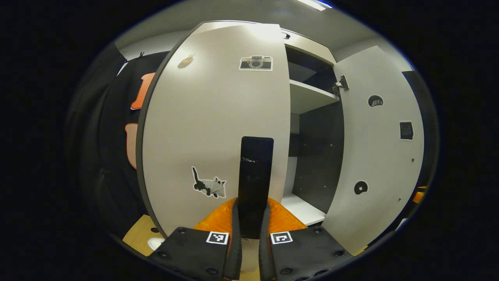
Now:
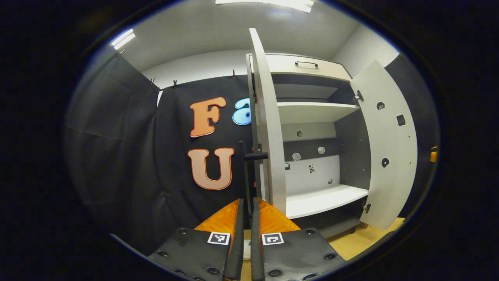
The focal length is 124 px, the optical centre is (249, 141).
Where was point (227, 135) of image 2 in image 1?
hidden
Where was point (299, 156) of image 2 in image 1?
hidden
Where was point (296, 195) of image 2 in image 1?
hidden
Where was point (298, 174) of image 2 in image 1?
hidden
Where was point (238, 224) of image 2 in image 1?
on the gripper
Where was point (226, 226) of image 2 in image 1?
on the gripper
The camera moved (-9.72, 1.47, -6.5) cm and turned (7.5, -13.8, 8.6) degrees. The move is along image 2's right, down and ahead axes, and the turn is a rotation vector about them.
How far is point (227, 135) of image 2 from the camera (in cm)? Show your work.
In image 1: hidden, so can't triangulate
Depth ≈ 76.7 cm
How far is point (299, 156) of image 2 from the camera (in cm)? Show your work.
In image 1: hidden, so can't triangulate
Depth ≈ 66.4 cm
